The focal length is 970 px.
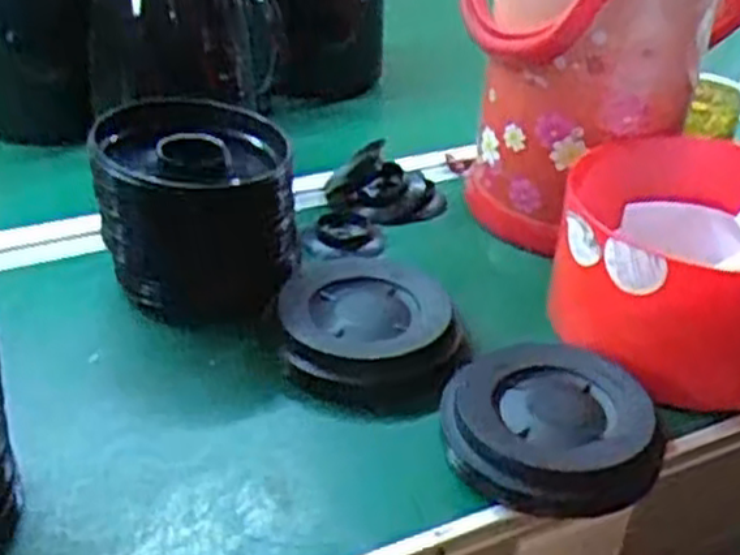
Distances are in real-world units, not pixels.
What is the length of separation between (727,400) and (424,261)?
0.765 ft

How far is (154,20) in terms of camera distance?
32.36 inches

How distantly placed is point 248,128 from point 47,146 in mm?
283

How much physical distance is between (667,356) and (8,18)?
0.564m

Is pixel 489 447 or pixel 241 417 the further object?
pixel 241 417

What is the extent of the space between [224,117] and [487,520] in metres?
0.317

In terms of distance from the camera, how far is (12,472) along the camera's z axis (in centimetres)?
51.2

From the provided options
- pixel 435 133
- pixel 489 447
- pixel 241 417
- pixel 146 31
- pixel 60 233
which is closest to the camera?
pixel 489 447

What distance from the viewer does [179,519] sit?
49.6 centimetres

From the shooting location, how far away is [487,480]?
500 millimetres

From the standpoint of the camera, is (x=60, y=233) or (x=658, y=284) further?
(x=60, y=233)

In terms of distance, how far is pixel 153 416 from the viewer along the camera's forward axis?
558 millimetres

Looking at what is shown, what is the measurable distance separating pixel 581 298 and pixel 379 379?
0.137 meters

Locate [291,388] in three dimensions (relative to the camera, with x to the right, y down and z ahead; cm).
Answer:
(-4.6, 6.5, 57.0)

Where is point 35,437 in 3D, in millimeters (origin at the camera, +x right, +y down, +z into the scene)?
(-179, 85, 524)

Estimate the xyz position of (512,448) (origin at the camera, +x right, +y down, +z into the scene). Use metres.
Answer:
(0.075, 0.089, 0.504)

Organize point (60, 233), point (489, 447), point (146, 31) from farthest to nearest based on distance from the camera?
point (146, 31) → point (60, 233) → point (489, 447)

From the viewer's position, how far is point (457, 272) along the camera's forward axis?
716 millimetres

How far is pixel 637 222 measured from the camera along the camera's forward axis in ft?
2.279

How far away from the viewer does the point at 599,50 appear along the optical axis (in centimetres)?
63.3

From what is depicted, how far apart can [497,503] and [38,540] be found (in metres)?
0.229

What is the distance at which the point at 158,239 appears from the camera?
61.8cm

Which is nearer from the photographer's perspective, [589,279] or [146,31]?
[589,279]
